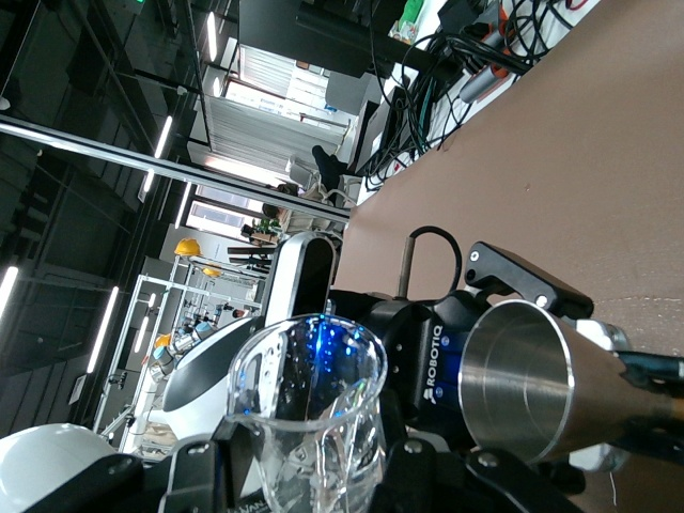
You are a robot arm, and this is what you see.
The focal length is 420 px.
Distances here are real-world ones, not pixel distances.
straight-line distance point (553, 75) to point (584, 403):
481 mm
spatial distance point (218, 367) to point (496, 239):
371 mm
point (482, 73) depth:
639 mm
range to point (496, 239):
523 mm
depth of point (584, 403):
130 mm
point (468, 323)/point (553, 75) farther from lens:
point (553, 75)
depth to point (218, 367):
319 mm
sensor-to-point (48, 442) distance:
372 mm
